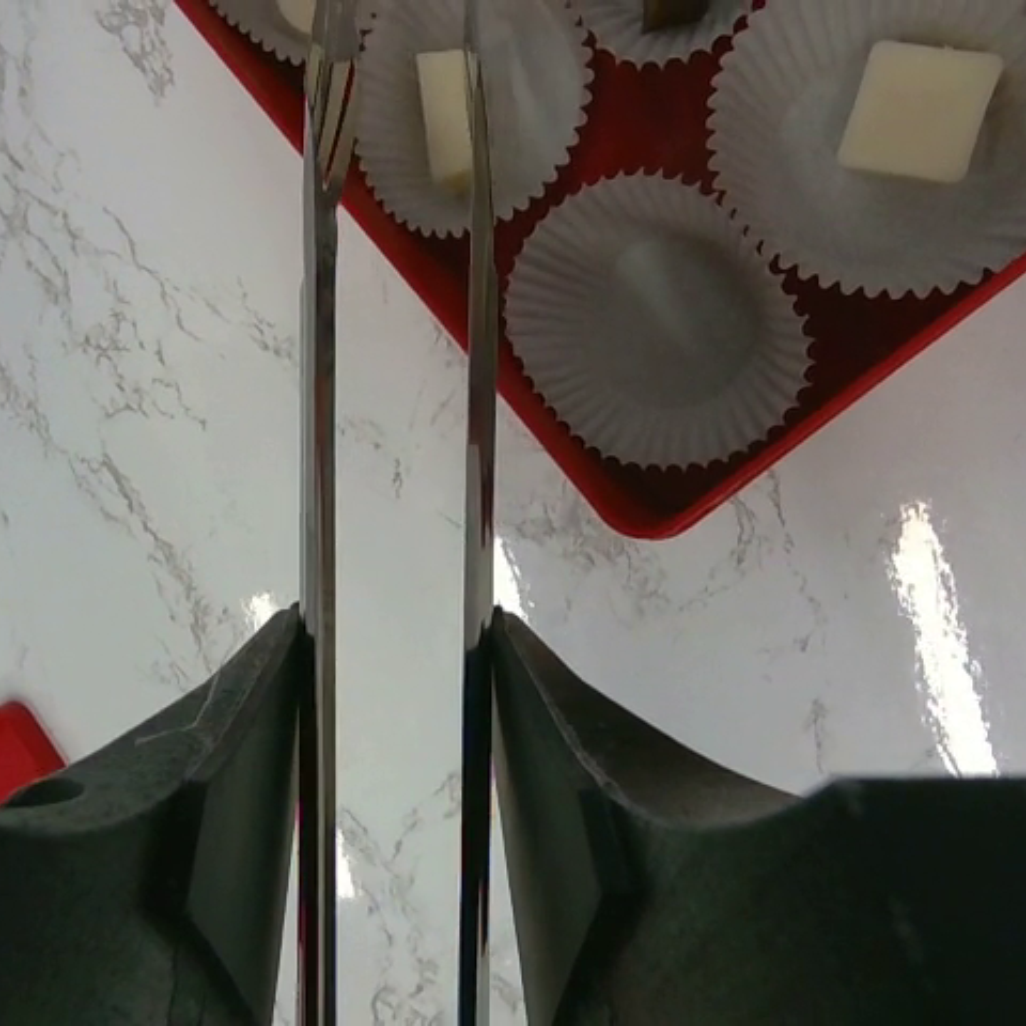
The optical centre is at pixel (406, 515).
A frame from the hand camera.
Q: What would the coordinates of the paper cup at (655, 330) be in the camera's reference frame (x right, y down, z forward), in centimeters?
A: 6.9, -5.1, 23.1
